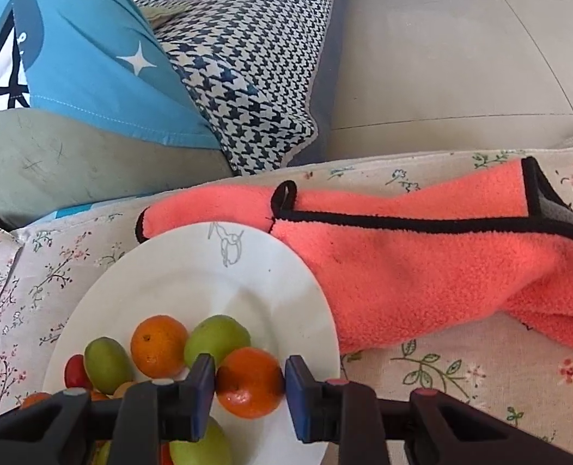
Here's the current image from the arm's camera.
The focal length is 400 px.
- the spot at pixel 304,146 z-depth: 52.8 cm.
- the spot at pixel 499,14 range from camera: 93.2 cm.
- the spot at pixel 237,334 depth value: 18.9 cm.
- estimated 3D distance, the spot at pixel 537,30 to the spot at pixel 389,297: 109.1 cm.
